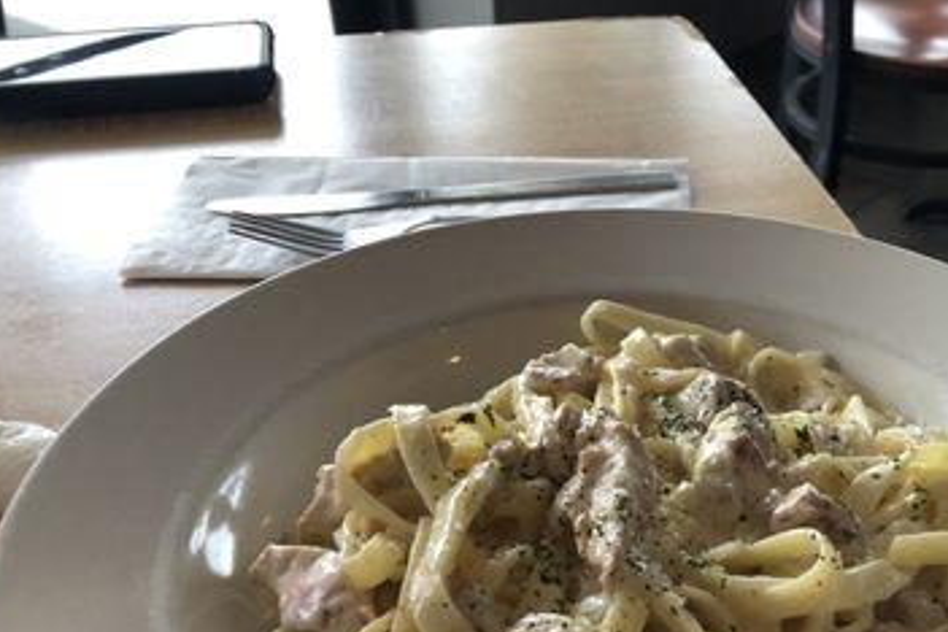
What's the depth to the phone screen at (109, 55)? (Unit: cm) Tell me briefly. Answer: The depth of the phone screen at (109, 55) is 92.7 cm.
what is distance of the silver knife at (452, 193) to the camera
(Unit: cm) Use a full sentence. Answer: The distance from the camera to the silver knife at (452, 193) is 83.1 cm.
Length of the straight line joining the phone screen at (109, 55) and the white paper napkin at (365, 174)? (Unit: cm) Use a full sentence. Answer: The estimated distance from the white paper napkin at (365, 174) to the phone screen at (109, 55) is 16.9 cm.
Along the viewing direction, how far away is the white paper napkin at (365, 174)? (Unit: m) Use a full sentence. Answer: The camera sees the white paper napkin at (365, 174) at a depth of 0.850 m.
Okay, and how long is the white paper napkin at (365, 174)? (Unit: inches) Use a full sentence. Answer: From one end to the other, the white paper napkin at (365, 174) is roughly 9.4 in.
